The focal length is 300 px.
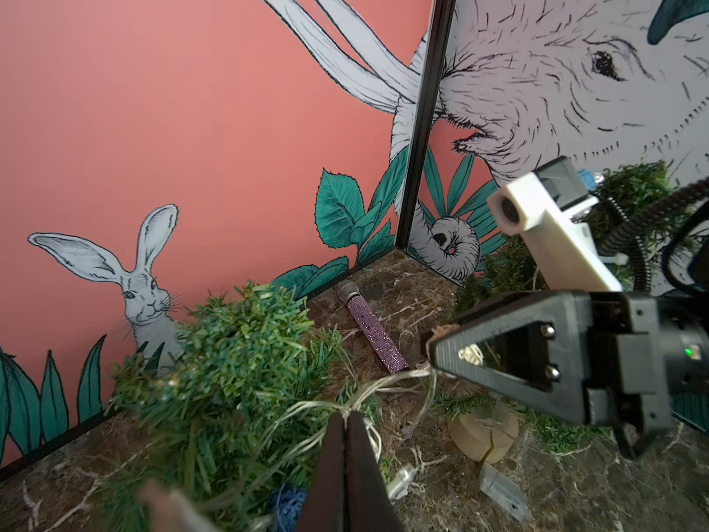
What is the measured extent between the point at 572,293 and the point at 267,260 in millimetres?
546

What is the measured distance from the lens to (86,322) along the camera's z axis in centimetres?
42.5

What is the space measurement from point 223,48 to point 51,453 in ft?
1.969

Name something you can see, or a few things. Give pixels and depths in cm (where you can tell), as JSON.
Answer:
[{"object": "string light", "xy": [316, 404]}, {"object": "clear plastic box", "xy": [503, 490]}, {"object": "purple glitter microphone", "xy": [371, 332], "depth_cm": 60.6}]

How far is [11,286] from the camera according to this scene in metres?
0.350

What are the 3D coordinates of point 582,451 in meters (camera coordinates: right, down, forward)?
(0.360, 0.274, 0.489)

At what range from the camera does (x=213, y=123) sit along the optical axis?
436mm

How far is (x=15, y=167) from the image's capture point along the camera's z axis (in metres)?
0.311

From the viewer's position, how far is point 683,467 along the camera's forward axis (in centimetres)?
48.1

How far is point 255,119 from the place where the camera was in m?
0.478

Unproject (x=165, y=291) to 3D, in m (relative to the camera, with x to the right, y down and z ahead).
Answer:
(-0.318, 0.039, 0.492)

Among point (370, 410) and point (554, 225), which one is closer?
point (554, 225)

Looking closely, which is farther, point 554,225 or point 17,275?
point 17,275

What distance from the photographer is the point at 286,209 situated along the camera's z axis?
1.965ft

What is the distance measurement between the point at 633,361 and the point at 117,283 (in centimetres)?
56.6

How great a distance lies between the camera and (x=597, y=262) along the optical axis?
0.173 metres

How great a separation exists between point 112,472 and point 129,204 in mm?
355

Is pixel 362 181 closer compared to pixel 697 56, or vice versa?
pixel 697 56
